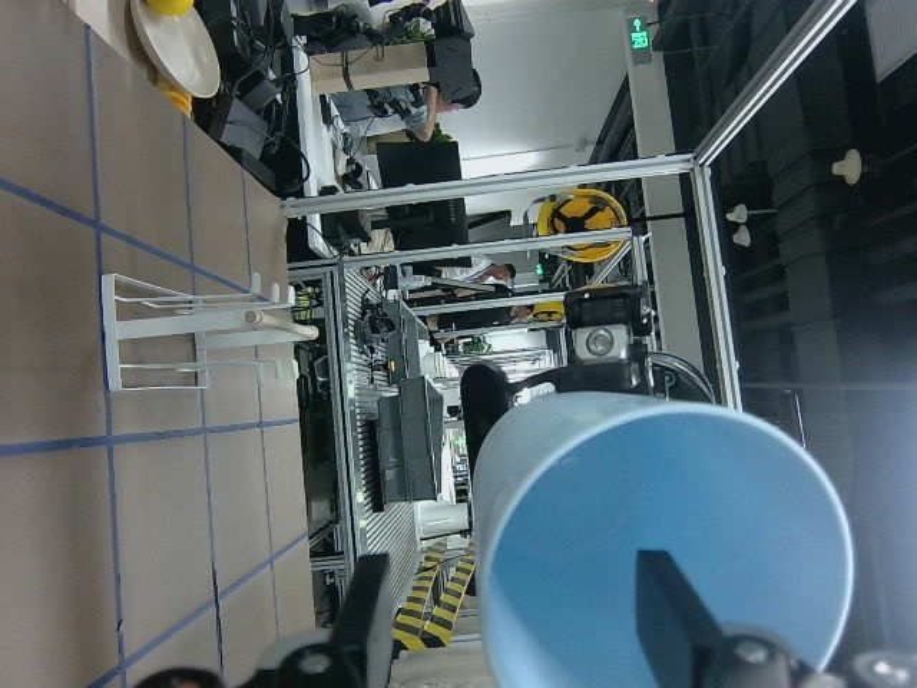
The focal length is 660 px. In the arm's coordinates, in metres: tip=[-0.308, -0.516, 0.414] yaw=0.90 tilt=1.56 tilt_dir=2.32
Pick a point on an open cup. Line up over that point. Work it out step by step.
Open cup: at (619, 495)
Spot straight below the gripper: (514, 585)
Error right in the picture ≈ 0.013 m
Error up in the picture ≈ 0.064 m
Picture right, in the arm's axes = (cos(yaw), sin(yaw)) = (cos(0.90), sin(0.90)) = (0.622, 0.783)
Picture up, in the arm's axes = (-sin(yaw), cos(yaw)) = (-0.783, 0.622)
Move = error right × picture right + error up × picture up = 0.013 × (0.622, 0.783) + 0.064 × (-0.783, 0.622) = (-0.042, 0.050) m
Goal = tip + move = (-0.308, -0.516) + (-0.042, 0.050) = (-0.350, -0.466) m
Length of the move = √((-0.042)² + 0.050²) = 0.065 m
Lined up before moving (within 0.02 m)? 0.065 ≥ 0.02, so no
